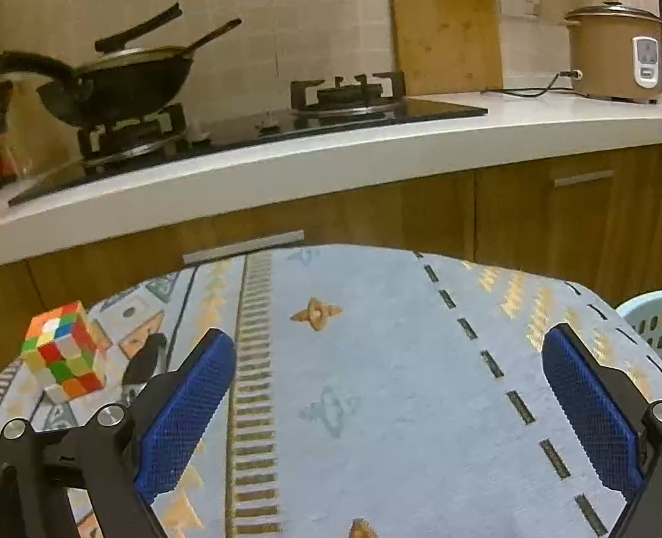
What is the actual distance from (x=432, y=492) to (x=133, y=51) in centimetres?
64.4

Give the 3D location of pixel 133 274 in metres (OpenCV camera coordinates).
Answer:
(-0.238, 0.012, 0.436)

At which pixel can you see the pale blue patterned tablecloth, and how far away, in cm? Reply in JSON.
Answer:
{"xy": [391, 376], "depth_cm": 25.2}

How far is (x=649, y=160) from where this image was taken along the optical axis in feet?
1.732

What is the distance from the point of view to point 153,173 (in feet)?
1.381

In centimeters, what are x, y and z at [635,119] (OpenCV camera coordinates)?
(49.4, -23.7, 47.2)

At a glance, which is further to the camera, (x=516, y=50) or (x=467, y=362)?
(x=516, y=50)

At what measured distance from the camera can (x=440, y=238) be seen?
0.505 m

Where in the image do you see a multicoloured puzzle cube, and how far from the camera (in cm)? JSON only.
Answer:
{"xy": [65, 351], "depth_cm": 25.1}

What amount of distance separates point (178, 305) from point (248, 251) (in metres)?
0.111

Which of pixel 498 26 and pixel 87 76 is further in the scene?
pixel 498 26

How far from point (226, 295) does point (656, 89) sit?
3.296 feet

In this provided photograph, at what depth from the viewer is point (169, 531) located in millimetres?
168

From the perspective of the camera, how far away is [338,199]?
1.476ft

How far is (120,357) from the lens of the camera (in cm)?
31.2

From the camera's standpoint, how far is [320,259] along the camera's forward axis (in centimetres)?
40.4

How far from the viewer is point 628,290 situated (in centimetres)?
66.9

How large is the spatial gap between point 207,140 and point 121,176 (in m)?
0.134

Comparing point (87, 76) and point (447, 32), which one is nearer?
point (87, 76)
